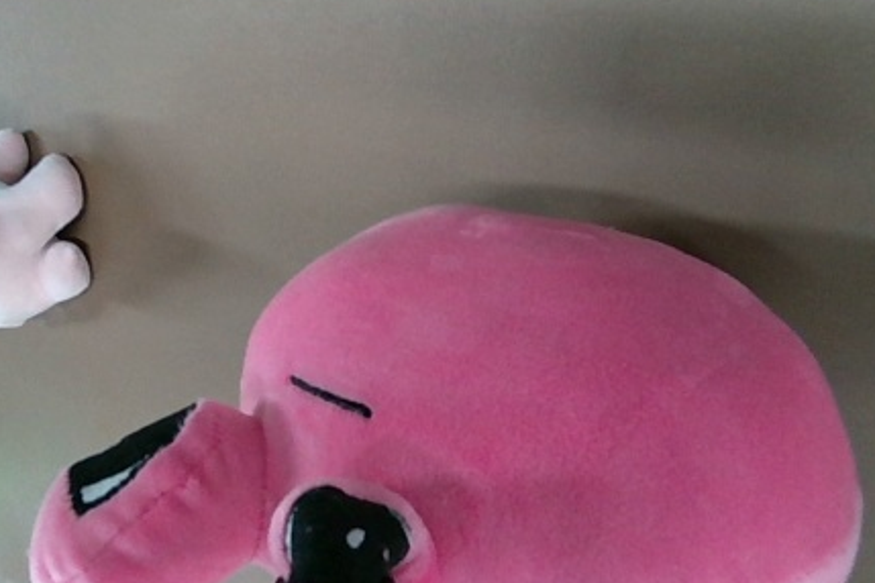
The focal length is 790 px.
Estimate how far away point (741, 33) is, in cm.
26.2
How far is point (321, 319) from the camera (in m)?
0.211
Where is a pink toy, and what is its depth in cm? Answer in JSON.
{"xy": [600, 441], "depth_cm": 18.6}
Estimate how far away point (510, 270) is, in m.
0.217
